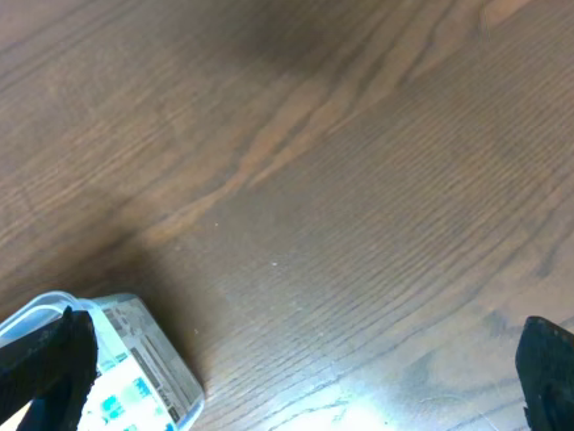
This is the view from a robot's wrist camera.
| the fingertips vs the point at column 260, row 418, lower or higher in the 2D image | higher |
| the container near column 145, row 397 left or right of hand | left |
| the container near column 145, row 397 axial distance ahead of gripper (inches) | 4.8 |
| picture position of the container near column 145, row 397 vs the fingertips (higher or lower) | lower |
